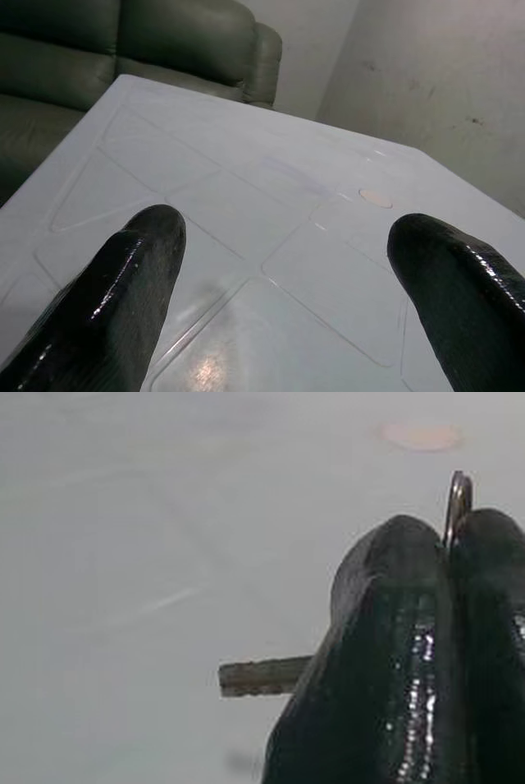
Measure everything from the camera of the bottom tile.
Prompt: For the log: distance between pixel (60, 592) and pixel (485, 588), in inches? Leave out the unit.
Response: 9.3

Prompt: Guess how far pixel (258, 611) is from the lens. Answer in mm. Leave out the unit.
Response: 281

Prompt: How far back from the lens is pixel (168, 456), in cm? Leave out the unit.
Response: 40.3

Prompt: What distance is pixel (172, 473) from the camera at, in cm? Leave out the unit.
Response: 38.3

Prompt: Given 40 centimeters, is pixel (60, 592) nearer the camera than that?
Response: yes

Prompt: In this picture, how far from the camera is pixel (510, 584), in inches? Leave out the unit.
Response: 2.9

